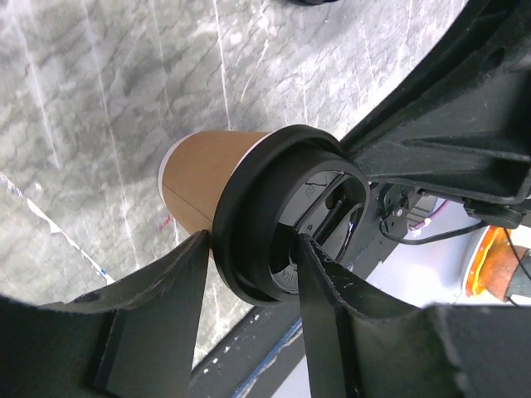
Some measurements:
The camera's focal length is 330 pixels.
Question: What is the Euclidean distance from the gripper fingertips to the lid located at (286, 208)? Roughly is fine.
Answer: 3 cm.

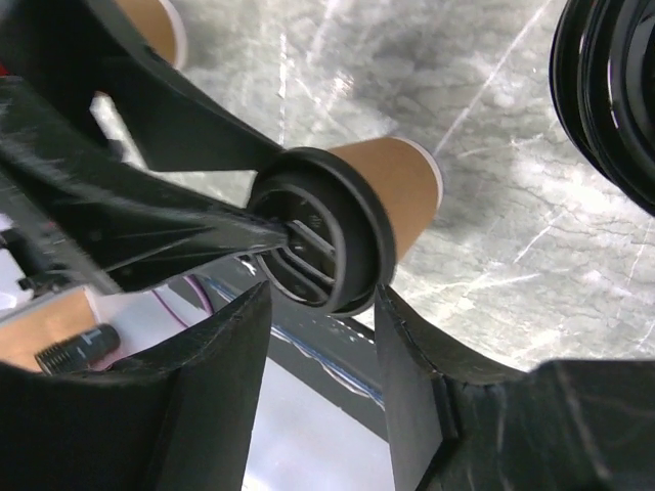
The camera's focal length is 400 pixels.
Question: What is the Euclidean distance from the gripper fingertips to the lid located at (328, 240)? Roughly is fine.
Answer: 4 cm.

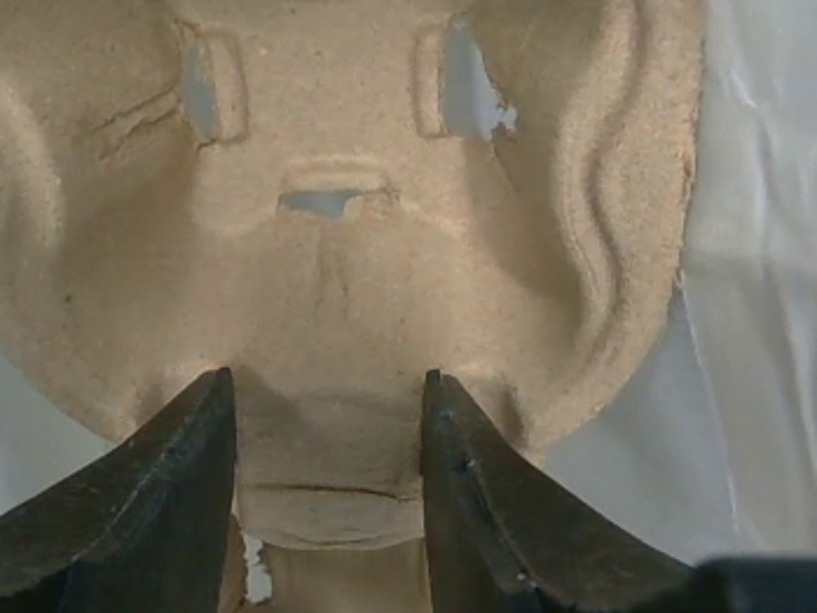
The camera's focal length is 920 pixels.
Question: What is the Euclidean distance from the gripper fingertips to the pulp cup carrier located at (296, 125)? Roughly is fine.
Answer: 5 cm.

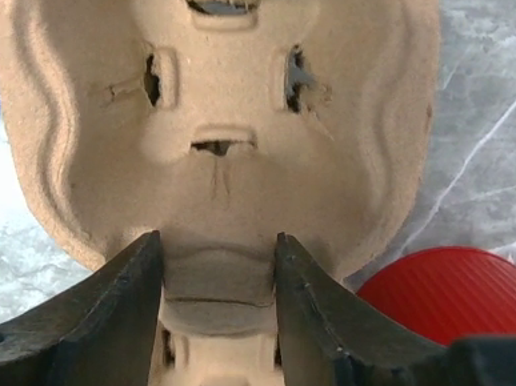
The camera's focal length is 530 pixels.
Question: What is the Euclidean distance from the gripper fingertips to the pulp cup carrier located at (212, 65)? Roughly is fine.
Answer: 6 cm.

